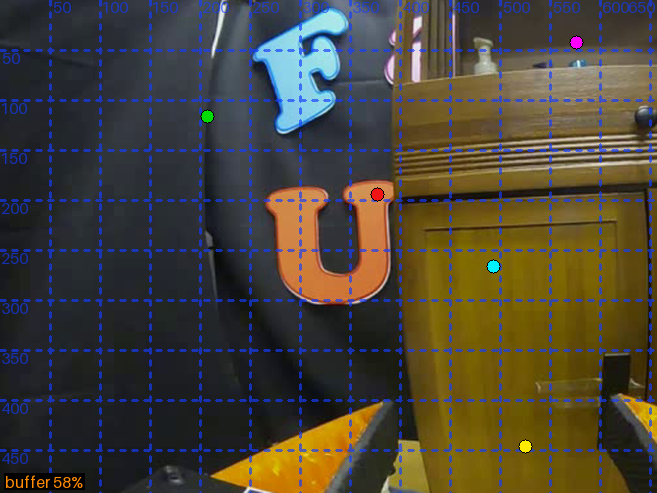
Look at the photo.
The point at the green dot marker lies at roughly 1.005 metres from the camera.
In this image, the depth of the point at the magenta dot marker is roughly 0.655 metres.
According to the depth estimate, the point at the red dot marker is 0.913 metres from the camera.
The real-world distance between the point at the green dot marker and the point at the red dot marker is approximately 0.501 metres.
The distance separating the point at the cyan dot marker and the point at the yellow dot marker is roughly 0.272 metres.
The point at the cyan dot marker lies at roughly 0.422 metres from the camera.
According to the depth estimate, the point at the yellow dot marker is 0.434 metres from the camera.
